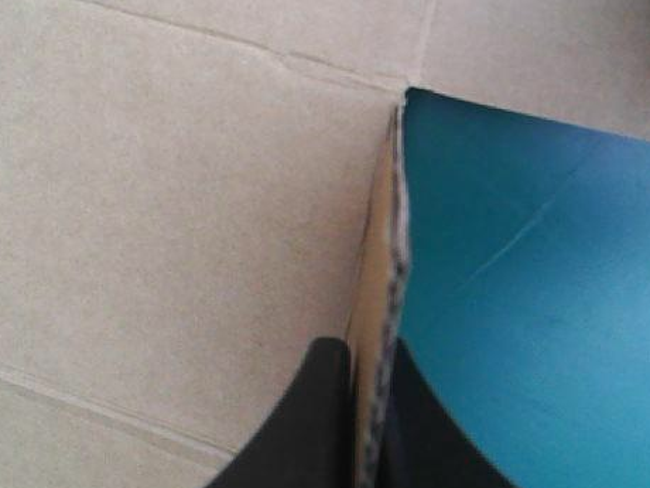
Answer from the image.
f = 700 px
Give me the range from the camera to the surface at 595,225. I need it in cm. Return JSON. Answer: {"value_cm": 15.3}
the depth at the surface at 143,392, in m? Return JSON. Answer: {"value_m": 0.193}
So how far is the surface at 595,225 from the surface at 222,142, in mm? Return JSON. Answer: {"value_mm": 88}
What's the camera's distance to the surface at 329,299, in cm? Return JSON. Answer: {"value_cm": 17.2}
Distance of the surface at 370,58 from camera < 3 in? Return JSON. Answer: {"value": false}
